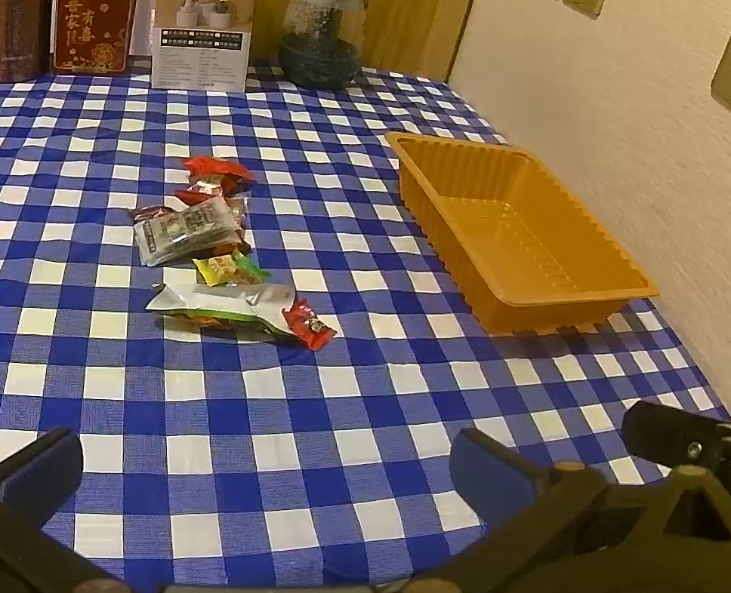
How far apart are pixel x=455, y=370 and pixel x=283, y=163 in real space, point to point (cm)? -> 32.4 cm
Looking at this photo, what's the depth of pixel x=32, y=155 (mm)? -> It's 517 mm away.
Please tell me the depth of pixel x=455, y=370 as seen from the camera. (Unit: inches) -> That's 17.7 in.
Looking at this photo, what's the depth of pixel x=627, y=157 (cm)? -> 65.0 cm or so.
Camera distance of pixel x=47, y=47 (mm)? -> It's roughly 652 mm from the lens.
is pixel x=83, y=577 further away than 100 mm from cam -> nope
